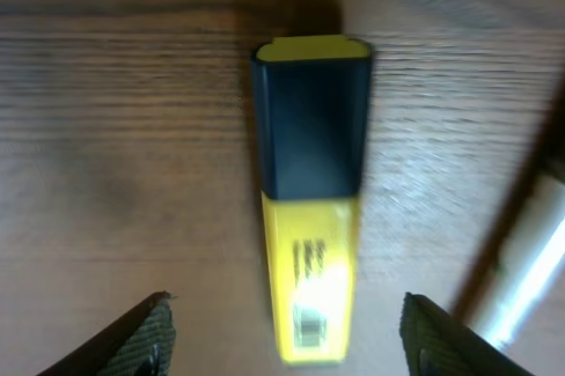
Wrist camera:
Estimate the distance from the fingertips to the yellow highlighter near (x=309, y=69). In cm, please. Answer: 6.0 centimeters
